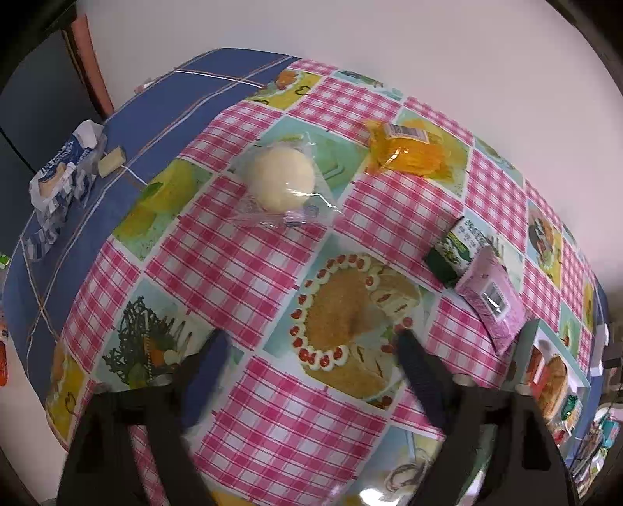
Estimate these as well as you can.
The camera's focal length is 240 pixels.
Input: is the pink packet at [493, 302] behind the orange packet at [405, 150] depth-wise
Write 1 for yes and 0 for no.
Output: 0
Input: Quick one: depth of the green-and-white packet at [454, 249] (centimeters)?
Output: ~18.8 cm
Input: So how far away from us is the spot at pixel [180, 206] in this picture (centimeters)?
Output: ~20.4 cm
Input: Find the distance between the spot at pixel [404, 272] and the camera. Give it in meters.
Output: ~0.205 m
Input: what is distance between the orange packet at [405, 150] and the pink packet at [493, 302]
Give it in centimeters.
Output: ~16.8 cm
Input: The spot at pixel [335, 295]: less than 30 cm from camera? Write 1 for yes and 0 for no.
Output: 1
